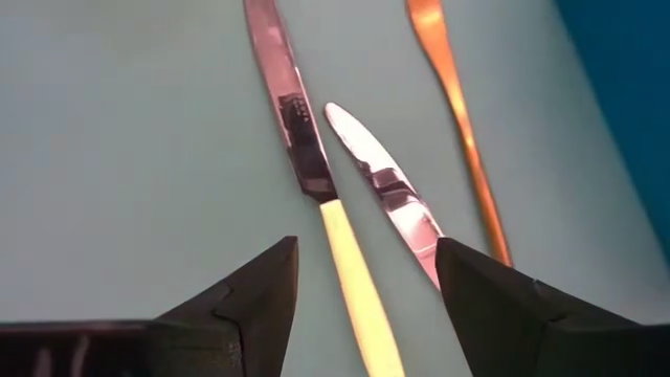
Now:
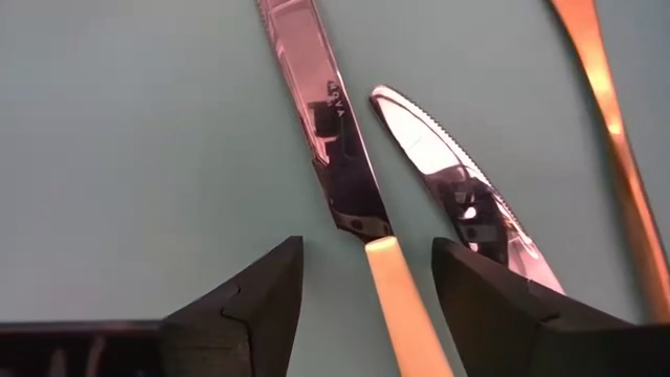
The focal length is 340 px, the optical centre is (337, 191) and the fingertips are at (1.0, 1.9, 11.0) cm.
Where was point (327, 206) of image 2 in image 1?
[296, 177]
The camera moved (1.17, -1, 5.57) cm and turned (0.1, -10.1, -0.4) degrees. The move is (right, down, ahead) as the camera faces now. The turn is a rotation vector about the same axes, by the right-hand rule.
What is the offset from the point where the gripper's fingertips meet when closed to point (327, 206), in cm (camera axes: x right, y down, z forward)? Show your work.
In image 1: (296, 177)
Lens distortion: small
Without the rotation = (296, 177) rotated by (-0.1, 10.1, 0.4) degrees = (356, 178)
Parallax in x = 356 − 327 = 29 px
Pixels from centre = 356 − 337 = 19 px
Depth = (focal length × move right − pixels from centre × move ahead) / parallax = (340 × 1.17 − 19 × 5.57) / 29 = (397.8 − 105.83) / 29 = 291.97 / 29 = 10.1 cm
Right of the camera = (x − centre x) × depth / focal length = (327 − 337) × 10.1 / 340 = -0.3 cm
Down from the camera = (y − centre y) × depth / focal length = (206 − 191) × 10.1 / 340 = 0.4 cm
Offset = (right, down, depth) − fingertips = (-0.3, 0.4, 10.1) − (1.0, 1.9, 11.0) = (-1.3, -1.5, -0.9) cm
Between the fingers? maybe
